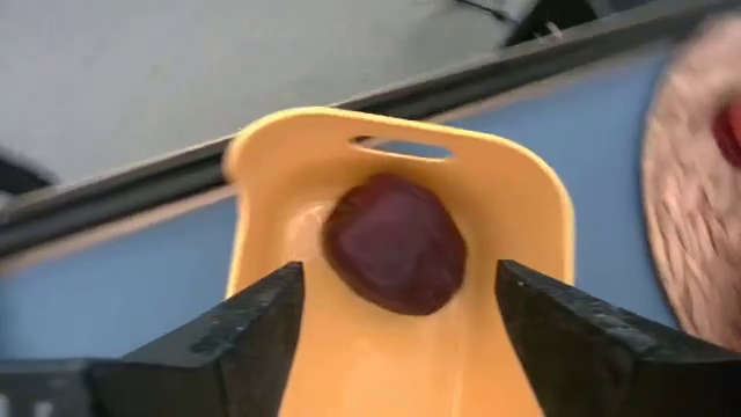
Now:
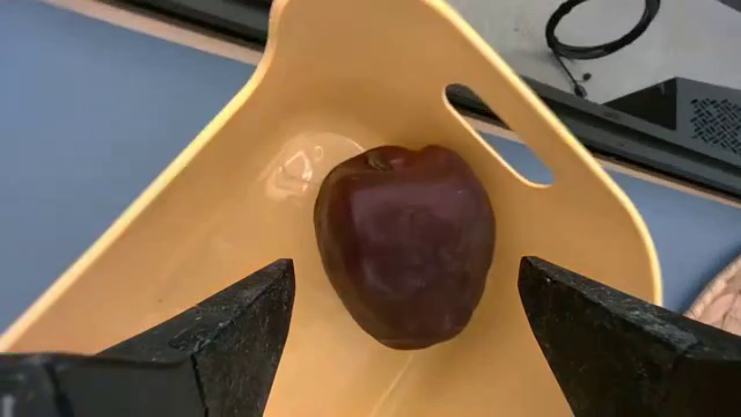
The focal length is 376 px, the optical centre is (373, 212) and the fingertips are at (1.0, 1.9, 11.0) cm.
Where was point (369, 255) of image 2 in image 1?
[369, 269]
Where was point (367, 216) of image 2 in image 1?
[353, 246]
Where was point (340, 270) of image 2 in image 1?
[364, 289]
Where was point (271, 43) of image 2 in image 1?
[241, 179]
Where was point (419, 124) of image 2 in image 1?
[353, 166]
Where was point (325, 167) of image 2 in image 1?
[319, 226]
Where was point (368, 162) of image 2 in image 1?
[340, 210]
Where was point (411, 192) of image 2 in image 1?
[370, 217]
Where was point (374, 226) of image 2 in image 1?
[360, 250]
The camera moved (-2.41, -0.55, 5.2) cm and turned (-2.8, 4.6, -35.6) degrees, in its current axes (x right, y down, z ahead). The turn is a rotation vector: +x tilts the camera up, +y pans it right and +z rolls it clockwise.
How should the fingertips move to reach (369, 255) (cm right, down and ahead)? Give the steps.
Same point in image 1: (369, 269)
Lens distortion: small
With the camera's turn undone = (369, 269) rotated by (2.8, -4.6, 35.6) degrees = (314, 230)
Parallax in x = 314 - 369 = -55 px
Pixels from centre = 314 - 373 = -59 px
Depth = (focal length * move right - pixels from centre * move ahead) / parallax = (376 * (-2.41) - (-59) * 5.2) / (-55) = (-906.16 - (-306.8)) / (-55) = -599.36 / (-55) = 10.9 cm
Right of the camera = (x - centre x) * depth / focal length = (369 - 373) * 10.9 / 376 = -0.1 cm
Down from the camera = (y - centre y) * depth / focal length = (255 - 212) * 10.9 / 376 = 1.2 cm
From the fingertips = (right, down, depth) - fingertips = (-0.1, 1.2, 10.9) - (1.0, 1.9, 11.0) = (-1.1, -0.7, -0.1) cm
If I closed now, would that point be between the fingertips? yes
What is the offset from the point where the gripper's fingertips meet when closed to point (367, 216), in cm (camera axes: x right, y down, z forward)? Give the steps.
Same point in image 1: (353, 246)
Lens distortion: small
With the camera's turn undone = (353, 246) rotated by (2.8, -4.6, 35.6) degrees = (314, 202)
Parallax in x = 314 - 367 = -53 px
Pixels from centre = 314 - 373 = -59 px
Depth = (focal length * move right - pixels from centre * move ahead) / parallax = (376 * (-2.41) - (-59) * 5.2) / (-53) = (-906.16 - (-306.8)) / (-53) = -599.36 / (-53) = 11.3 cm
Right of the camera = (x - centre x) * depth / focal length = (367 - 373) * 11.3 / 376 = -0.2 cm
Down from the camera = (y - centre y) * depth / focal length = (216 - 212) * 11.3 / 376 = 0.1 cm
From the fingertips = (right, down, depth) - fingertips = (-0.2, 0.1, 11.3) - (1.0, 1.9, 11.0) = (-1.2, -1.8, 0.3) cm
If I closed now, would that point be between the fingertips? maybe
